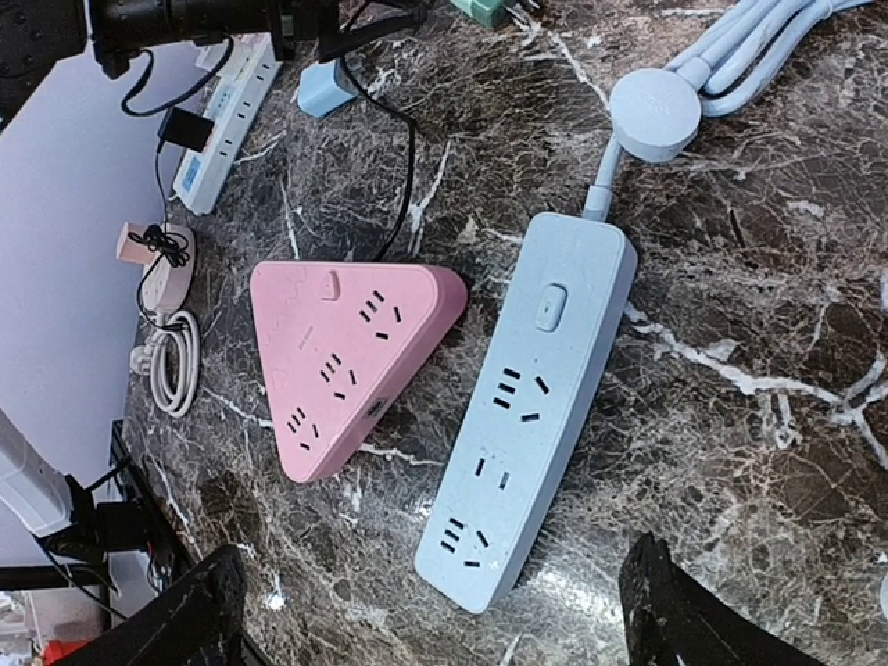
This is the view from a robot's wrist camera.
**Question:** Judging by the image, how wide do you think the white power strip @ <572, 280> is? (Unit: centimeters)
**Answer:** 4.6

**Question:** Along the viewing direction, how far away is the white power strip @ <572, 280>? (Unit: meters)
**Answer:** 0.176

